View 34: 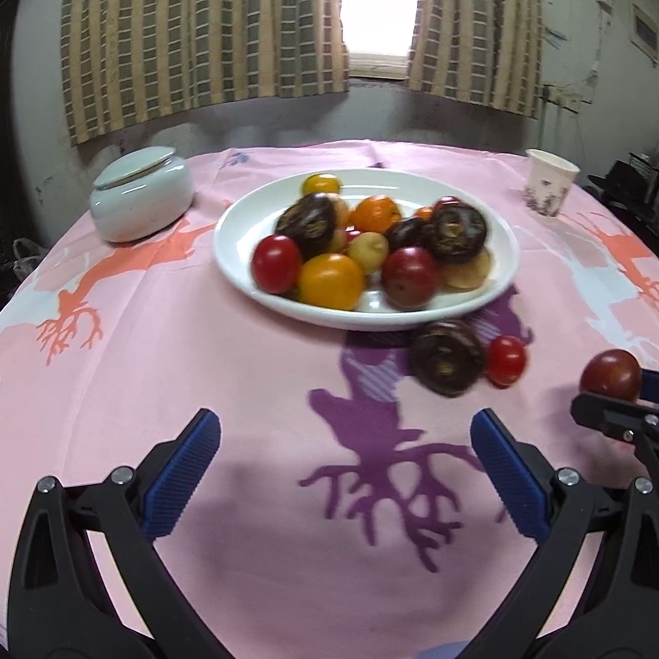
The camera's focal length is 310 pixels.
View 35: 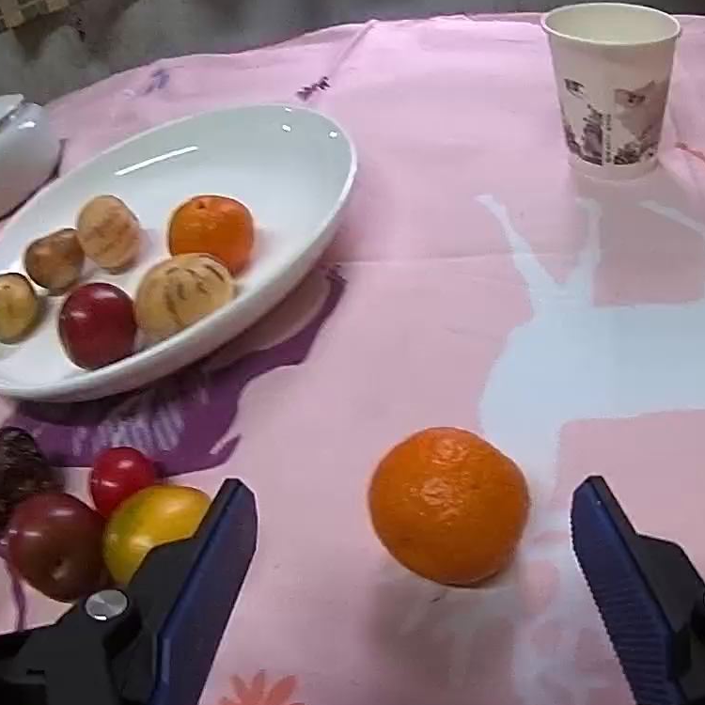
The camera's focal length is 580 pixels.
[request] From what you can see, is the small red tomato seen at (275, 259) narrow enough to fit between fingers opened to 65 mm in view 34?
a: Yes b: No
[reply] a
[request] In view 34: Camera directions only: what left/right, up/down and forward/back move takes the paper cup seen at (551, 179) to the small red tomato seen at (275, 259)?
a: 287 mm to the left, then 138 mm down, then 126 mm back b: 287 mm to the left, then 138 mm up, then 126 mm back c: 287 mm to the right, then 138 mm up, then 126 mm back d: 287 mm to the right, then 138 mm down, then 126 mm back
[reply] a
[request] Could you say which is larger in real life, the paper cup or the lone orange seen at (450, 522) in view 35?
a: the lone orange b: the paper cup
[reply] b
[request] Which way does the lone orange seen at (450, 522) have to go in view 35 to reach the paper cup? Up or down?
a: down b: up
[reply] b
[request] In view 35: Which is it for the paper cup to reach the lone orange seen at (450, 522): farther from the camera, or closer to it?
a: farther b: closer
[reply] b
